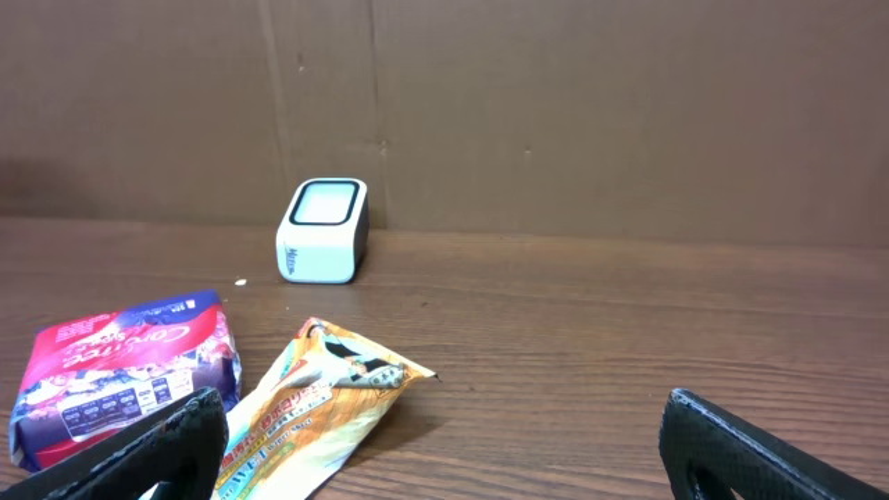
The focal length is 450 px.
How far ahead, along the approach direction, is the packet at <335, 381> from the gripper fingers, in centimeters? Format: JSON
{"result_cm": 16.1}
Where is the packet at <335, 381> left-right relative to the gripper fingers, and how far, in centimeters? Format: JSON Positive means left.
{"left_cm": 7.0}
